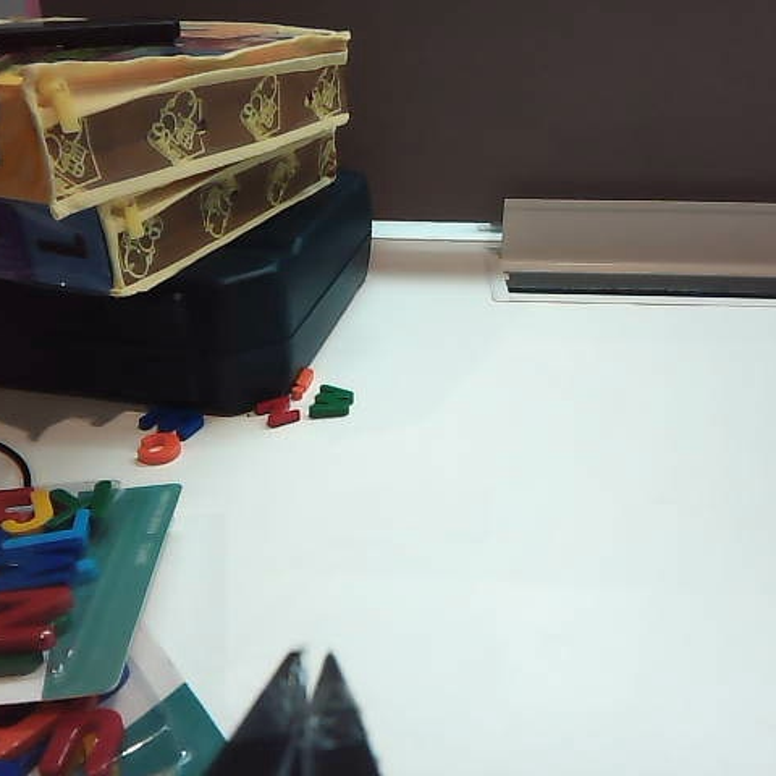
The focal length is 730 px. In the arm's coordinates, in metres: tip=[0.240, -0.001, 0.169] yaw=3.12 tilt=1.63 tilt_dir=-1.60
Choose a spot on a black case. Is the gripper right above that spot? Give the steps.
Black case: at (173, 317)
Spot straight below the gripper: below the picture
Offset right in the picture ≈ -0.110 m
Offset up in the picture ≈ 0.315 m
Picture right, in the arm's axes = (cos(yaw), sin(yaw)) = (cos(3.12), sin(3.12)) = (-1.000, 0.022)
Picture up, in the arm's axes = (-sin(yaw), cos(yaw)) = (-0.022, -1.000)
Move = offset right × picture right + offset up × picture up = -0.110 × (-1.000, 0.022) + 0.315 × (-0.022, -1.000) = (0.103, -0.317) m
Goal = tip + move = (0.240, -0.001) + (0.103, -0.317) = (0.343, -0.318) m
Length of the move = √(0.103² + (-0.317)²) = 0.333 m
Lined up (within 0.02 m)? 0.333 ≥ 0.02, so no
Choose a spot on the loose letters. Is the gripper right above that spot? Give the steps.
Loose letters: at (333, 409)
Spot straight below the gripper: below the picture
Offset right in the picture ≈ -0.025 m
Offset up in the picture ≈ 0.324 m
Picture right, in the arm's axes = (cos(yaw), sin(yaw)) = (cos(3.12), sin(3.12)) = (-1.000, 0.022)
Picture up, in the arm's axes = (-sin(yaw), cos(yaw)) = (-0.022, -1.000)
Move = offset right × picture right + offset up × picture up = -0.025 × (-1.000, 0.022) + 0.324 × (-0.022, -1.000) = (0.018, -0.325) m
Goal = tip + move = (0.240, -0.001) + (0.018, -0.325) = (0.258, -0.326) m
Length of the move = √(0.018² + (-0.325)²) = 0.325 m
Lined up (within 0.02 m)? 0.325 ≥ 0.02, so no
